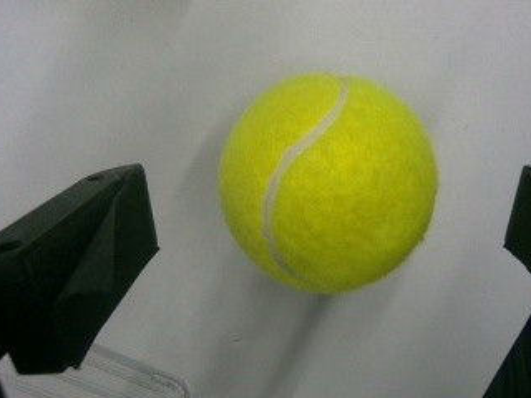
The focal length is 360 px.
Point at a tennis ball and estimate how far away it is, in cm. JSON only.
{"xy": [329, 176], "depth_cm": 8.4}
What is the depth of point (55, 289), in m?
0.057
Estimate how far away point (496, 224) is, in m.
0.158
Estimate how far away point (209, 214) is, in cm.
14.6
